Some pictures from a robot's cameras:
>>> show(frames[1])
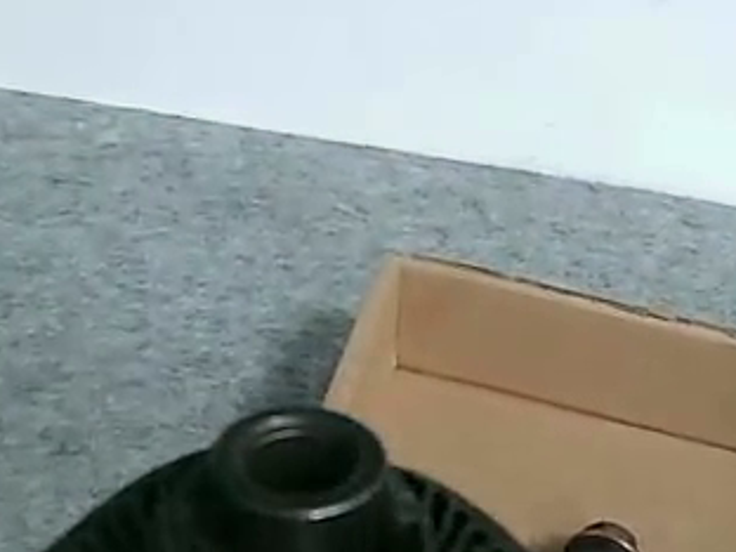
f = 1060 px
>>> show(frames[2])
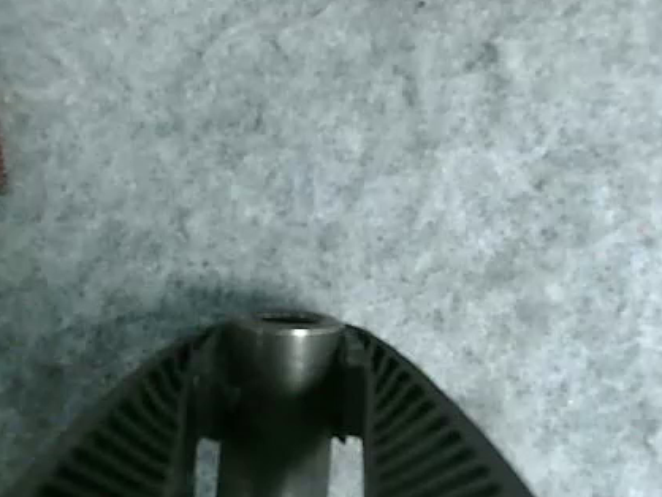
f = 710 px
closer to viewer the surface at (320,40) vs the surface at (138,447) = The surface at (138,447).
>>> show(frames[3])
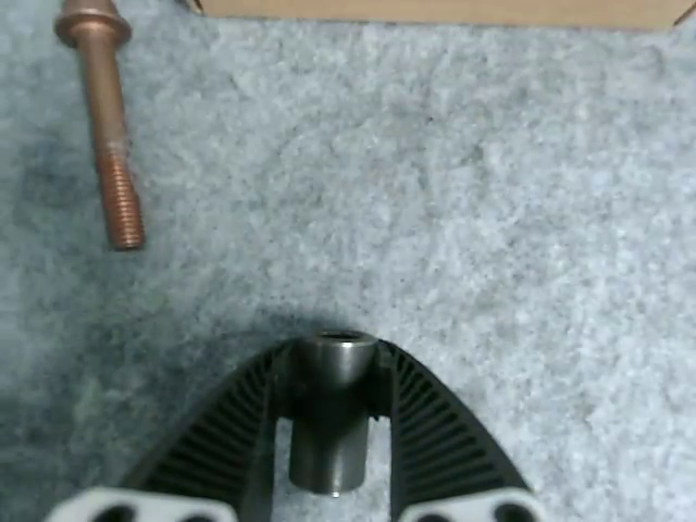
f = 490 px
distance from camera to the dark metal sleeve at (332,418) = 108mm.
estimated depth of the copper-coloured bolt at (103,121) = 138mm.
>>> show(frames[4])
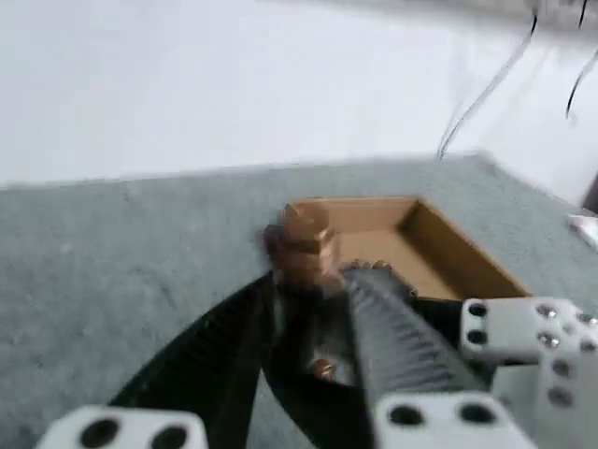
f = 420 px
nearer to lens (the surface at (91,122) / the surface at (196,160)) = The surface at (91,122).
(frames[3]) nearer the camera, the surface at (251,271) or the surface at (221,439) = The surface at (221,439).
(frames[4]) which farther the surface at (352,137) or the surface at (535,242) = The surface at (352,137).
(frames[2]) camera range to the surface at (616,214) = 138mm.
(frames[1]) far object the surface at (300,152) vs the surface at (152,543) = The surface at (300,152).
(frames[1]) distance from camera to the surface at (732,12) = 431mm.
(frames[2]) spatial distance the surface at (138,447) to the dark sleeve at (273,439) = 23mm.
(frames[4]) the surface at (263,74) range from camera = 474mm.
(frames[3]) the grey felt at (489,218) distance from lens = 139mm.
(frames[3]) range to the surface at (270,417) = 98mm.
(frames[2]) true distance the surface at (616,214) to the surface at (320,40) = 67mm.
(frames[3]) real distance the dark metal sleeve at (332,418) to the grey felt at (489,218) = 71mm.
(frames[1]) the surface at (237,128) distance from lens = 460mm.
